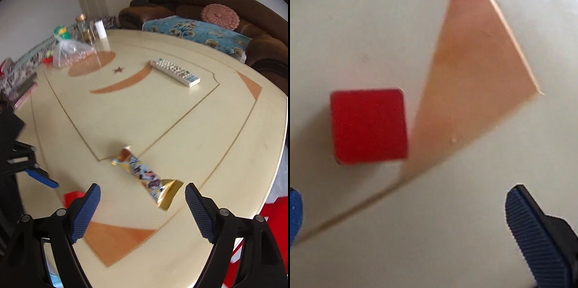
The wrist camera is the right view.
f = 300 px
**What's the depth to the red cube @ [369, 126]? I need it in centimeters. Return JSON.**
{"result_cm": 11.3}

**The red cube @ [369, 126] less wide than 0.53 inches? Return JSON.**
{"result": false}

